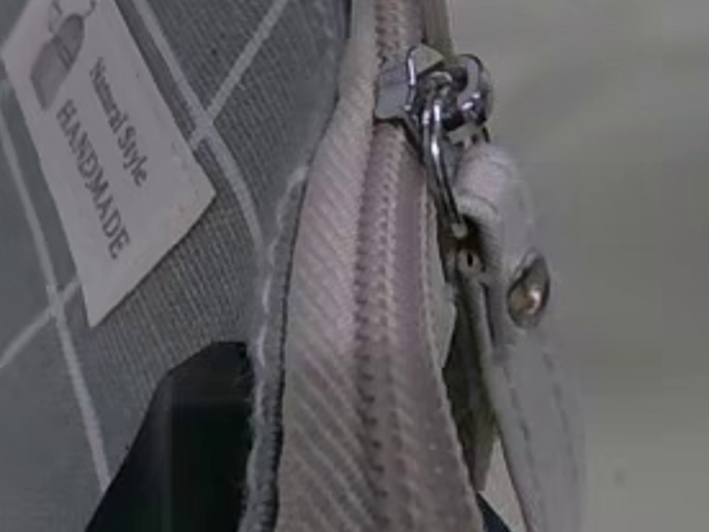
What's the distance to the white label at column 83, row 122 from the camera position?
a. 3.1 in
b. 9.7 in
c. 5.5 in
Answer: c
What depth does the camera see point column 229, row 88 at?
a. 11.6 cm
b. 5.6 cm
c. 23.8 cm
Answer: a
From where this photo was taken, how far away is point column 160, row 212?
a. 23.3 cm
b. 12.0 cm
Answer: b
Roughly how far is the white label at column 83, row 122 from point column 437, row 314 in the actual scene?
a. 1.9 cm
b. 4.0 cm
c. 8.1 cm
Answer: c
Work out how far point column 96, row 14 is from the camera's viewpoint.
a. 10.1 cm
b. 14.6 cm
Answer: b
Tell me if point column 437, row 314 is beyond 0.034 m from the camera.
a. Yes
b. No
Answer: a
